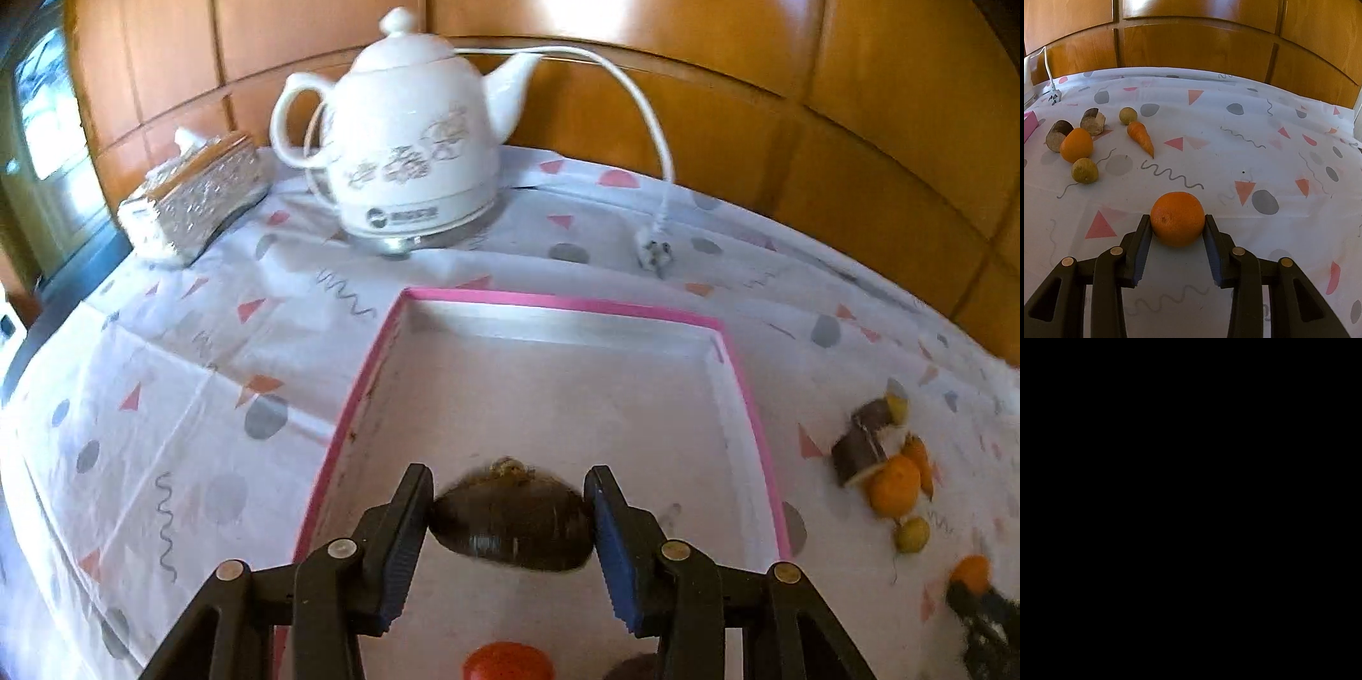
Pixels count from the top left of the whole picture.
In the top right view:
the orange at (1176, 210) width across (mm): 36
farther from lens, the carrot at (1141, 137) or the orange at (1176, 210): carrot
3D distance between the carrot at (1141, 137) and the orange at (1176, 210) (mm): 112
